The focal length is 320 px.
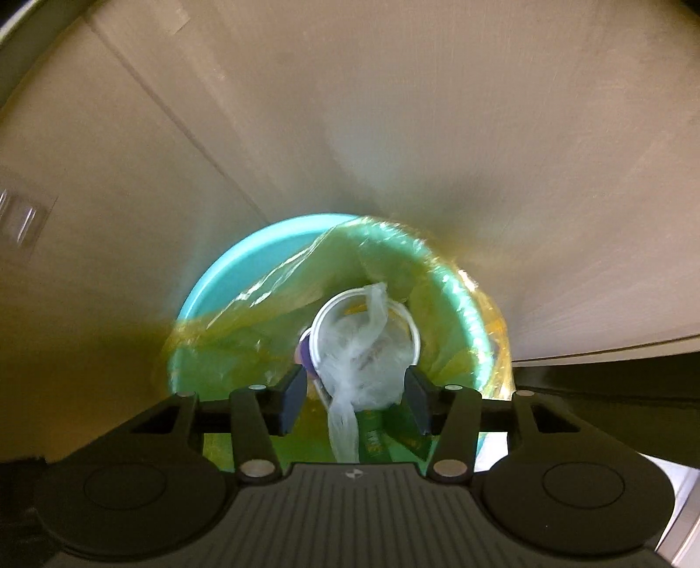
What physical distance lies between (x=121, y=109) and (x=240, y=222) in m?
0.18

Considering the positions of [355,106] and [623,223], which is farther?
[355,106]

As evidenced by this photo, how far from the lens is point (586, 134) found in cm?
9.1

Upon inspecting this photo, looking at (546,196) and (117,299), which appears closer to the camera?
(546,196)

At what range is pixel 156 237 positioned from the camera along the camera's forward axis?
0.770 ft

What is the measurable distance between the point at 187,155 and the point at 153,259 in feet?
0.31

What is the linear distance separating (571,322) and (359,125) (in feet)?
0.75

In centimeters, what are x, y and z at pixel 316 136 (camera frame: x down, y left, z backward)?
(-11.8, 2.8, -22.2)

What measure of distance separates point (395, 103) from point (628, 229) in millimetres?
133

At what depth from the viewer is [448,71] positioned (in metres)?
0.11

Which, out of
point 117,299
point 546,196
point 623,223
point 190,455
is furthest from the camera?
point 117,299

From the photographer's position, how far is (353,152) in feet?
0.71

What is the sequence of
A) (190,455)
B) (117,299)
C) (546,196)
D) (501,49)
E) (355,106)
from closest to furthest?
1. (190,455)
2. (501,49)
3. (546,196)
4. (355,106)
5. (117,299)

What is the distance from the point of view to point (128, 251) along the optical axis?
8.44 inches

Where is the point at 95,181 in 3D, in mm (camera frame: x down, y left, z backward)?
(-76, 173, -158)

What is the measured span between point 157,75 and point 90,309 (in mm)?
186

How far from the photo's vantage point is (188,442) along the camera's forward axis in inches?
2.47

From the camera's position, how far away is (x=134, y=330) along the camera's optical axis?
0.851 feet

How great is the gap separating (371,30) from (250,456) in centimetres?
15.6

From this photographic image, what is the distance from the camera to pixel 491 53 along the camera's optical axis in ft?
0.28

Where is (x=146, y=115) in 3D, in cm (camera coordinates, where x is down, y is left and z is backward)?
(-12.2, 14.0, -16.3)

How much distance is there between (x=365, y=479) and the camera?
0.05m

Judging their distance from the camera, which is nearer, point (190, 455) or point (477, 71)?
point (190, 455)
